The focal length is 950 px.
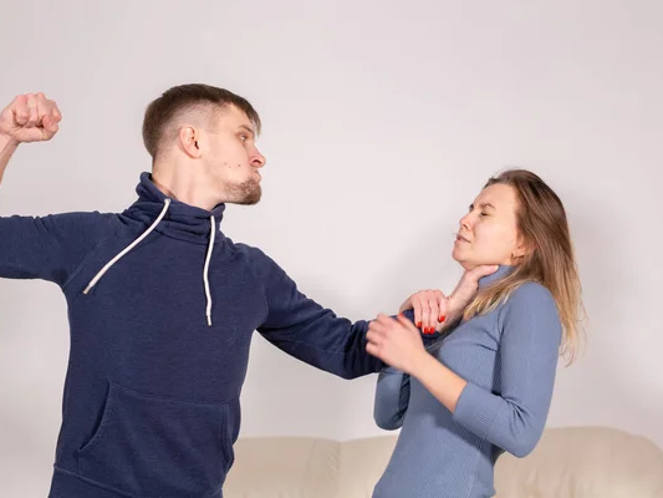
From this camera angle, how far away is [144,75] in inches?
129

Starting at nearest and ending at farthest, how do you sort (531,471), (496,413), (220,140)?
(496,413) → (220,140) → (531,471)

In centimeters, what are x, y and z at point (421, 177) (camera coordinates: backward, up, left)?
(-330, 25, -31)

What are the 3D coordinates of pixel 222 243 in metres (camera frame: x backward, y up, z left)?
(-2.04, 0.01, 0.23)

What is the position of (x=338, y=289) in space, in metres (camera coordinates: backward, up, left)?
(-3.24, -0.14, -0.03)

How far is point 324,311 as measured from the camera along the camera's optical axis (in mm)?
2289

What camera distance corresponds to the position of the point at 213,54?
3307mm

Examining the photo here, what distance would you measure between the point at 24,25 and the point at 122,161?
59cm

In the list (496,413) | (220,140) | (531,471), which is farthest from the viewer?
(531,471)

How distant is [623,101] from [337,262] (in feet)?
3.77

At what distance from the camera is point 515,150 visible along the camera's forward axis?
3311mm

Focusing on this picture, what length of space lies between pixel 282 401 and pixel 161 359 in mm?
1442

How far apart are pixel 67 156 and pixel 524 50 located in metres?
1.62

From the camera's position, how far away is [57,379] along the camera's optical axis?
3.20m

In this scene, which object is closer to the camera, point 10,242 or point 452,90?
point 10,242

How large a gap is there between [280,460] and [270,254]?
0.68 m

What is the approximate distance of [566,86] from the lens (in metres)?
3.35

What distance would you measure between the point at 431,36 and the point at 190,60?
84 cm

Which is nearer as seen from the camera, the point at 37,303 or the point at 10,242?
the point at 10,242

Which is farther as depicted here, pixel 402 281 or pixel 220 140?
pixel 402 281

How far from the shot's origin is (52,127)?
5.98 ft

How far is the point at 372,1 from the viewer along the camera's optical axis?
3.36 m

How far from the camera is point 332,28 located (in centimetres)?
335
